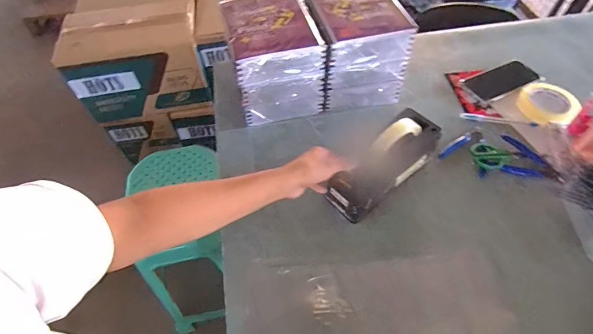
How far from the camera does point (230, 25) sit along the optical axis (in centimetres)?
63.2

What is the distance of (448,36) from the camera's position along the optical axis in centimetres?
87.7

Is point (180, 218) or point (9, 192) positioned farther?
point (180, 218)

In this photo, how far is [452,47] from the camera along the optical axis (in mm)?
856

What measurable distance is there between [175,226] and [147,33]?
101.9cm

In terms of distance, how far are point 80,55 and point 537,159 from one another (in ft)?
4.442

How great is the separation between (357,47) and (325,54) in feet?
0.193

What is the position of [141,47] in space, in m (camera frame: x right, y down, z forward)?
(-0.534, -0.414, 1.172)

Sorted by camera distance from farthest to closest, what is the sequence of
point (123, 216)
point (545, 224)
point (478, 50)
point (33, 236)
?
point (478, 50), point (545, 224), point (123, 216), point (33, 236)

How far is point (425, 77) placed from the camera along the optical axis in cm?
75.5

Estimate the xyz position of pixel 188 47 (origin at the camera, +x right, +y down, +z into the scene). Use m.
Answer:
(-0.353, -0.390, 1.110)

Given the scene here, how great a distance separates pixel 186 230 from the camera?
42.3 centimetres

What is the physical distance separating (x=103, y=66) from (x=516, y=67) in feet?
4.128

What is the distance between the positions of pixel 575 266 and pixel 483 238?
0.134 m

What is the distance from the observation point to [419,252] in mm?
539

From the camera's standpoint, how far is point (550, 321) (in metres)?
0.482

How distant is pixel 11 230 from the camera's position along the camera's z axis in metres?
0.268

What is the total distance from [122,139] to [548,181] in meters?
1.523

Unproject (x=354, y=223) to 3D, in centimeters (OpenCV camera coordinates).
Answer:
(9.4, 9.3, 55.4)

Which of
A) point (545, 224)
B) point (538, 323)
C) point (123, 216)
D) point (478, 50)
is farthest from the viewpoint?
point (478, 50)

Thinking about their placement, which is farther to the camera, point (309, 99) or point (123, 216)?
point (309, 99)

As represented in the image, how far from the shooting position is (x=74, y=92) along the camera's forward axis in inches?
49.09

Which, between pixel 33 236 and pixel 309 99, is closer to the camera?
pixel 33 236
